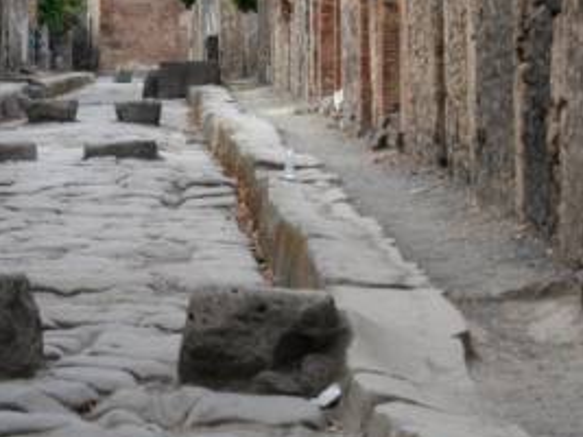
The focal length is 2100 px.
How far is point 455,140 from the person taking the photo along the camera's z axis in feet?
39.7

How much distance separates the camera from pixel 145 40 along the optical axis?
5948 cm

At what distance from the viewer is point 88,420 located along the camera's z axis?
5.62 m

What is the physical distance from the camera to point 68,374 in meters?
6.13

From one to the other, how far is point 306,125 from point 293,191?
8.46 m

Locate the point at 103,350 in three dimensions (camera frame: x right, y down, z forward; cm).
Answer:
(-59, 42, 664)

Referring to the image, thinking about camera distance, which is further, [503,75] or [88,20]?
[88,20]

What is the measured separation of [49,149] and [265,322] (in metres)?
11.6

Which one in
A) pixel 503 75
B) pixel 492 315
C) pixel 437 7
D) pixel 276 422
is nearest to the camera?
pixel 276 422

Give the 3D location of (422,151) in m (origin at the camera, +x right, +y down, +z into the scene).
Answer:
(0.84, -0.43, 13.56)

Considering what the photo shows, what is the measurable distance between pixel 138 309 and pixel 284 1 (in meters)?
19.9

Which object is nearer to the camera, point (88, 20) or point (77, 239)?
point (77, 239)

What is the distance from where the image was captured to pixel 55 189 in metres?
13.2

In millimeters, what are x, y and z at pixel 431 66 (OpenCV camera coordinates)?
(859, -936, 13067)

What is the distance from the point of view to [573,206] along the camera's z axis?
7602 millimetres

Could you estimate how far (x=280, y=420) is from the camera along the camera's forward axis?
558cm

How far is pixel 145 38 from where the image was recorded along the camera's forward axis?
59.5 m

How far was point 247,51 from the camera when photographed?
115 ft

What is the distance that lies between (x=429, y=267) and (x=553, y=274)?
2.53 feet

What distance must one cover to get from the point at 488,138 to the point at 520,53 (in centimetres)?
134

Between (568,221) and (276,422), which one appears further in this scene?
(568,221)

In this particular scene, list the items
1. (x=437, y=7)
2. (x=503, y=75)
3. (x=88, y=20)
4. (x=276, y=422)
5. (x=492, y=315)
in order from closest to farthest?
(x=276, y=422) < (x=492, y=315) < (x=503, y=75) < (x=437, y=7) < (x=88, y=20)

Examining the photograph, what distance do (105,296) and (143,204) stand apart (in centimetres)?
417
